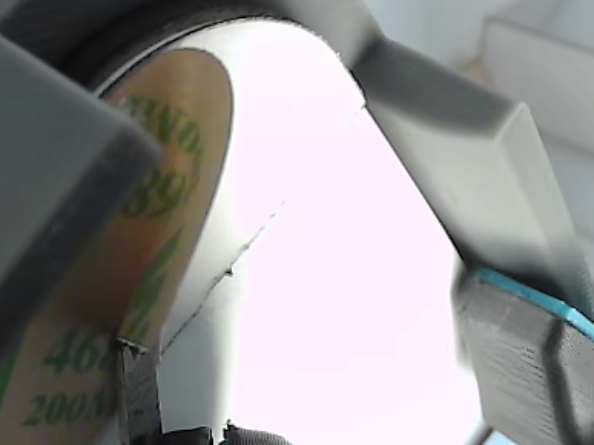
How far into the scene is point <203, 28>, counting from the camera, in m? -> The camera is 0.095m from point <203, 28>.
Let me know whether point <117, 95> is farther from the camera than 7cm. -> yes
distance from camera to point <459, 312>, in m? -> Looks like 0.157m.
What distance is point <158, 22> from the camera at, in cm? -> 9.6cm.
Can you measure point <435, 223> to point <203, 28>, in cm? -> roughly 5.9cm
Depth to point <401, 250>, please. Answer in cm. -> Roughly 14.1cm.
